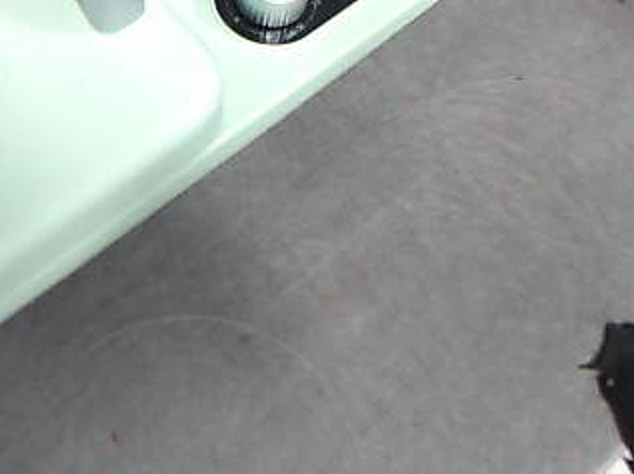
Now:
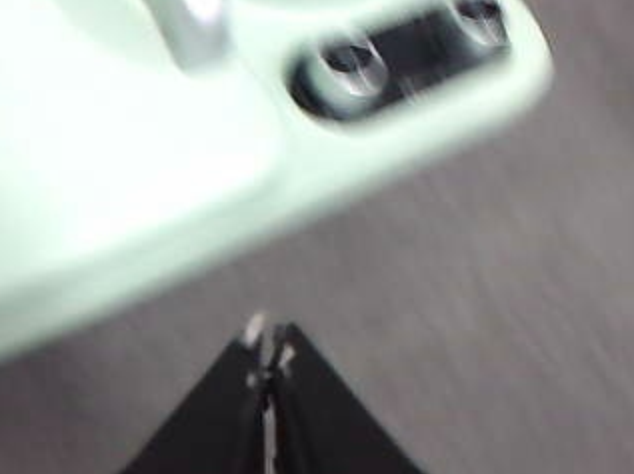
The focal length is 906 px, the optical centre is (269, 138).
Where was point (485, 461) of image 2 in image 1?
[464, 335]
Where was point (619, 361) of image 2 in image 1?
[589, 211]
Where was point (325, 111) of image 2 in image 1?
[255, 24]
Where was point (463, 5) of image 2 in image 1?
out of view
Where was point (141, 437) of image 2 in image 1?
[131, 375]
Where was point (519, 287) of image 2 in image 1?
[484, 155]
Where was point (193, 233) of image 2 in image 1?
[135, 191]
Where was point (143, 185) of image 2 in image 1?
[73, 158]
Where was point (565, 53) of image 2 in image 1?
out of view
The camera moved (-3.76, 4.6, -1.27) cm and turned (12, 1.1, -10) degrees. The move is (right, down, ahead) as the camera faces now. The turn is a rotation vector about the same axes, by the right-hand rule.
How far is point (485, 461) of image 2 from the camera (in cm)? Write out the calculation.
Match in image 1: (464, 335)
Lens distortion: small
Without the rotation = (464, 335) rotated by (-12, -1.1, 10) degrees = (403, 577)
Parallax in y = 577 - 461 = 116 px
Pixels from centre = 577 - 138 = 439 px
Depth = (focal length * move down - pixels from centre * move ahead) / parallax = (906 * 4.6 - 439 * (-1.27)) / 116 = (4167.6 - (-557.53)) / 116 = 4725.13 / 116 = 40.7 cm
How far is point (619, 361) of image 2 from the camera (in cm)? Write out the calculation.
Match in image 1: (589, 211)
Lens distortion: small
Without the rotation = (589, 211) rotated by (-12, -1.1, 10) degrees = (549, 462)
Parallax in y = 462 - 361 = 101 px
Pixels from centre = 462 - 138 = 324 px
Depth = (focal length * move down - pixels from centre * move ahead) / parallax = (906 * 4.6 - 324 * (-1.27)) / 101 = (4167.6 - (-411.48)) / 101 = 4579.08 / 101 = 45.3 cm
